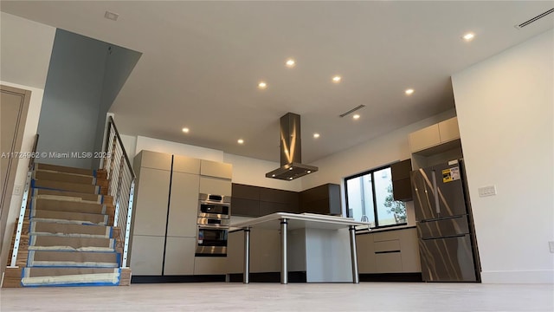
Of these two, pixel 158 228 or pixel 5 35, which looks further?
pixel 158 228

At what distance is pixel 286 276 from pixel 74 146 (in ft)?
18.1

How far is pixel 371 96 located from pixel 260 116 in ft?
5.78

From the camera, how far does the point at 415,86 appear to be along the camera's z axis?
16.1 feet

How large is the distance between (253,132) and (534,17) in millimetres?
4285

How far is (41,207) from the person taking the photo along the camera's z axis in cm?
455

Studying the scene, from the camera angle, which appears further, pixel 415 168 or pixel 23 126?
pixel 415 168

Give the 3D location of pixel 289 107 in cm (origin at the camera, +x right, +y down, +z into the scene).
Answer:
(19, -74, 554)

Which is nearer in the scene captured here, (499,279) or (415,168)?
(499,279)

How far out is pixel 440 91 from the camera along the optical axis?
507 centimetres

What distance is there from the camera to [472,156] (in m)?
4.33

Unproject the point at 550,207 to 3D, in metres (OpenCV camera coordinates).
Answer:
(2.68, 0.50, 3.52)

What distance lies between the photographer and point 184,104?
545 centimetres

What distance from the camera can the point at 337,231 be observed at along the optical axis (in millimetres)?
4914

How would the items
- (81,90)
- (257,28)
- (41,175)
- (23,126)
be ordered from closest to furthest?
(257,28), (23,126), (41,175), (81,90)

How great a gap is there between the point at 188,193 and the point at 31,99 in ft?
8.98

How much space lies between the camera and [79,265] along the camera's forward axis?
3.77 m

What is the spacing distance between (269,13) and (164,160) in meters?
3.66

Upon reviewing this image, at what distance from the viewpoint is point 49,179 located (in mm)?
5352

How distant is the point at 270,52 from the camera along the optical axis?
13.6 feet

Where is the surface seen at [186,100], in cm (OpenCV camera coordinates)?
(-133, -82, 531)

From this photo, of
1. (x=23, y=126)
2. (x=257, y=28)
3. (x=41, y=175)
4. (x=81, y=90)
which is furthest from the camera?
(x=81, y=90)

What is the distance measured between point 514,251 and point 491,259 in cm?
27
